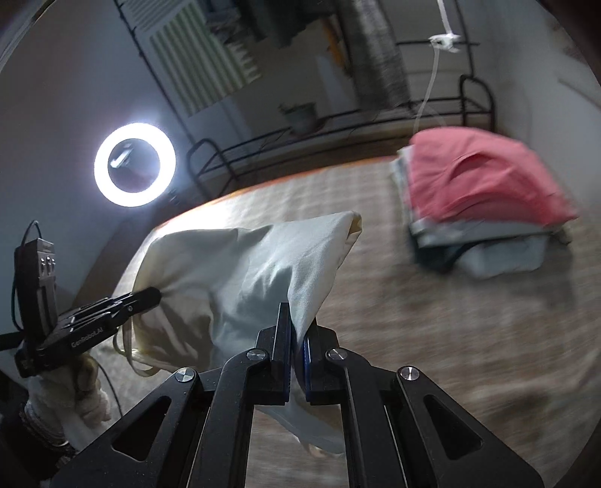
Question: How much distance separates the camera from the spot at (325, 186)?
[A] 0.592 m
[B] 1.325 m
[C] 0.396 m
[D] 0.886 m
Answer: C

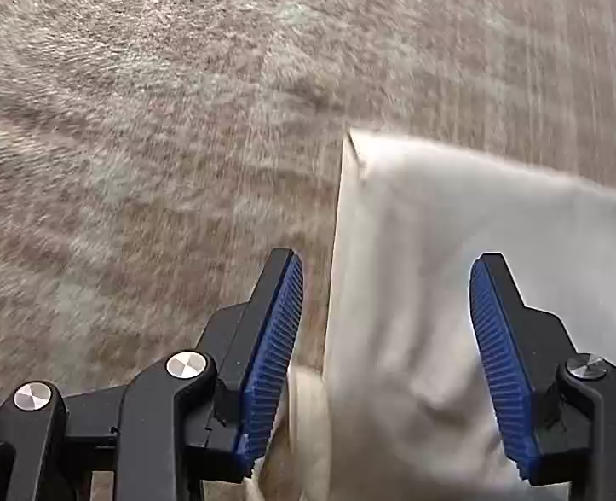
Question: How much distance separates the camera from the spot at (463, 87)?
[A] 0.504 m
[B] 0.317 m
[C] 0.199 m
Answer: C

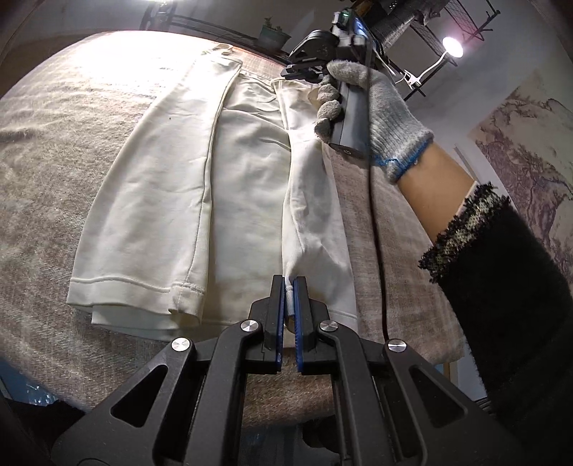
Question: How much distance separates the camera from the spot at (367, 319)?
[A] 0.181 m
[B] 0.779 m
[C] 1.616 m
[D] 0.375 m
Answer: A

